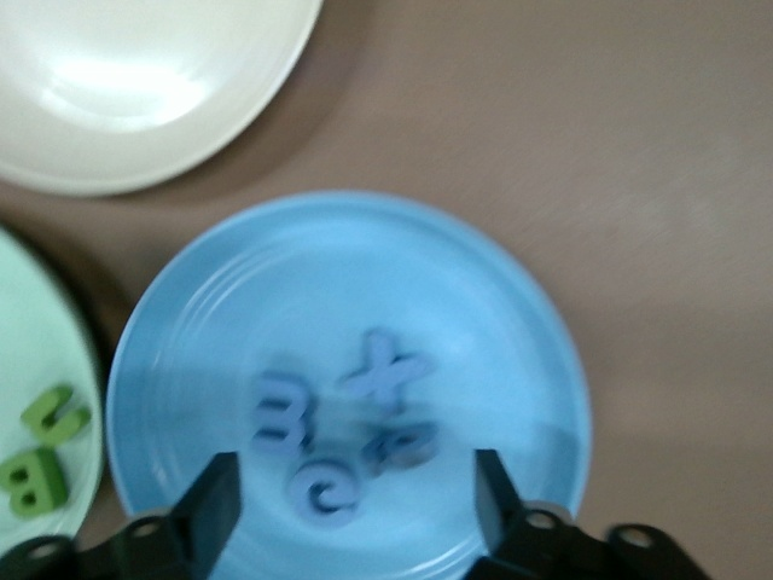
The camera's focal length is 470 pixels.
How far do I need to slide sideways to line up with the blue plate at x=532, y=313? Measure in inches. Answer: Right 2.7 in
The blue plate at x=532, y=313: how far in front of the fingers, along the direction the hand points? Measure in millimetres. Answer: 29 mm
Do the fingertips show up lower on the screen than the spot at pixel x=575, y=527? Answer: No
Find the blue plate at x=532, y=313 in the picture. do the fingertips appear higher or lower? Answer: Lower
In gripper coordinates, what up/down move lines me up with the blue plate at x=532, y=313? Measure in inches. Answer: Up 1.9 in
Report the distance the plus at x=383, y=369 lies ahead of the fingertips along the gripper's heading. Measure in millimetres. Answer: 40 mm
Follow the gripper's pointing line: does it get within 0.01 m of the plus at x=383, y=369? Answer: No
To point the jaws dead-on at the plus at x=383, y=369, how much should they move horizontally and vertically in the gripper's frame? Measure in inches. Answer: Right 0.3 in; up 0.9 in
